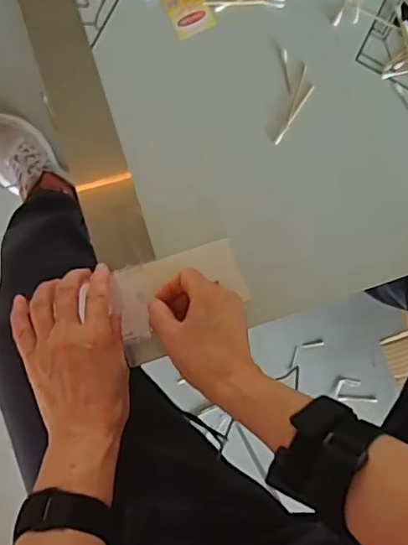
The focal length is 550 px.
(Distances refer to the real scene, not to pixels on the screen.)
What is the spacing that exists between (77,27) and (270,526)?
47.9 centimetres

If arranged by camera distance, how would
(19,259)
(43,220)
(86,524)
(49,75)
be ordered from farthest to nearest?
(43,220), (19,259), (49,75), (86,524)

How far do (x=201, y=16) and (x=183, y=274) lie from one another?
0.246m

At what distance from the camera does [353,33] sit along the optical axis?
525 mm

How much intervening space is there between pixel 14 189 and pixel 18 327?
0.487m

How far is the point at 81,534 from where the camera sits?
1.191ft

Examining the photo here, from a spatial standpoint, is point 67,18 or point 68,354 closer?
point 68,354

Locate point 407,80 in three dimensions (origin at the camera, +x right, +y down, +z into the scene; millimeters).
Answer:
(198, -187, 529)

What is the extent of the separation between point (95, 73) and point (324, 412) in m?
0.356

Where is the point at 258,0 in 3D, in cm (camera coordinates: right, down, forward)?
(5.2, -25.9, 51.6)

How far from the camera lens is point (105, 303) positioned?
45.7 centimetres

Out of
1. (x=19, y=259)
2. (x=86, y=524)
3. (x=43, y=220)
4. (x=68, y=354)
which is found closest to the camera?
(x=86, y=524)

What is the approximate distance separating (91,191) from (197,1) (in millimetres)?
206

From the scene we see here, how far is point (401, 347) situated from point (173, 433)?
35.5 cm

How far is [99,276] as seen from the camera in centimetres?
48.3

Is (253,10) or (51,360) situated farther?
(253,10)

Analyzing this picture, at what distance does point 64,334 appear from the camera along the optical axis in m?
0.435

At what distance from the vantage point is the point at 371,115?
52.5 cm

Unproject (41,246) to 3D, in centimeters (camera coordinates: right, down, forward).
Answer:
(-19.7, -3.2, 67.6)

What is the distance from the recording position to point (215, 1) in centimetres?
51.5

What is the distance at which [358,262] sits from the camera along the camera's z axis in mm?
529

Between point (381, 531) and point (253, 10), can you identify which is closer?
point (381, 531)

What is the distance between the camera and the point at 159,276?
507 millimetres
